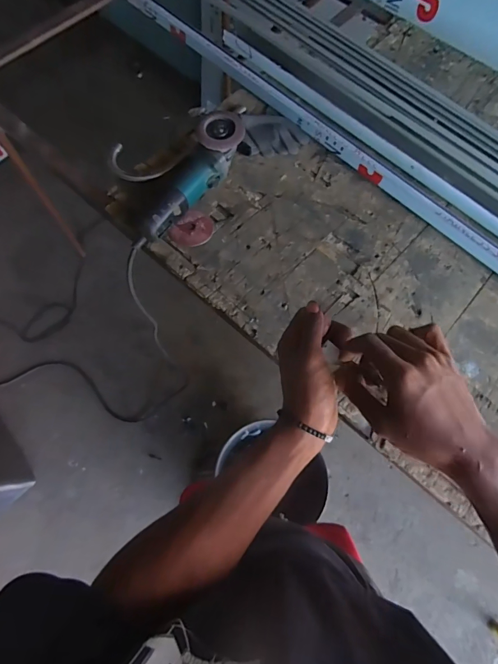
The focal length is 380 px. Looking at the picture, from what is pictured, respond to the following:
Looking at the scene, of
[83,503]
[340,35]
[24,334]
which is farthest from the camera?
[24,334]

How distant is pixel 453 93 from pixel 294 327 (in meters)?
0.871

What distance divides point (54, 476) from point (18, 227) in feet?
3.282

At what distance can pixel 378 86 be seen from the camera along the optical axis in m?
0.886

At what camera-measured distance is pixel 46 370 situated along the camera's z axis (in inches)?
54.97

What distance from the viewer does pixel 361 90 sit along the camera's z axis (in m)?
0.881

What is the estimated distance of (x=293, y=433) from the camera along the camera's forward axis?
1.160 feet

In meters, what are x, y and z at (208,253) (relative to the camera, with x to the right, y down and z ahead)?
(-0.078, -0.152, 0.733)

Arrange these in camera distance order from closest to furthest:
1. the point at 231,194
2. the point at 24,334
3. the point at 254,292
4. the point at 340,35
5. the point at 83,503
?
the point at 254,292, the point at 231,194, the point at 340,35, the point at 83,503, the point at 24,334

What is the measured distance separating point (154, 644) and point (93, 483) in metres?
1.241

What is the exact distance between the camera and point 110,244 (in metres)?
1.581

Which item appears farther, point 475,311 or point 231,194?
point 231,194

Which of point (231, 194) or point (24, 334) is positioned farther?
point (24, 334)

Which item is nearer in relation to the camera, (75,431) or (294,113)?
(294,113)

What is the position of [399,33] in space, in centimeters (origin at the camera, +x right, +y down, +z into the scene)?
(37.9, -75.1, 94.9)

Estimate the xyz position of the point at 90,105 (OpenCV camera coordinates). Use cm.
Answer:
(-79.7, -114.2, 189.6)

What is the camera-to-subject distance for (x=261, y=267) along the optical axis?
0.730m

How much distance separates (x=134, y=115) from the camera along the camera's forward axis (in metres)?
2.036

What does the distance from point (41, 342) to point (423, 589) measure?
5.381 feet

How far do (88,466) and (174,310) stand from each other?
646 millimetres

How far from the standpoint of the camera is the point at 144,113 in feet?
6.751

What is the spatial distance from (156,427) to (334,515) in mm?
704

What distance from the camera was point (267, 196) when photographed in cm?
79.0
